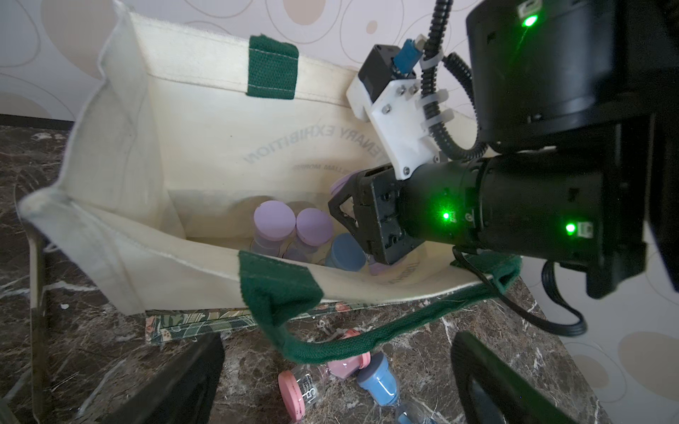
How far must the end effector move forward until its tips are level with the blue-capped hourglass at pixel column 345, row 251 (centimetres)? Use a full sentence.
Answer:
Measured along the approach axis, the fingertips are short of the blue-capped hourglass at pixel column 345, row 251 by 15.3 centimetres.
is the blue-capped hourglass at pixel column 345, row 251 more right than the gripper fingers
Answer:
yes
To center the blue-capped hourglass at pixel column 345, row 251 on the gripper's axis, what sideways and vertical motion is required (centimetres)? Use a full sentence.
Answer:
Move the gripper 1.0 centimetres to the right and 6.8 centimetres down.
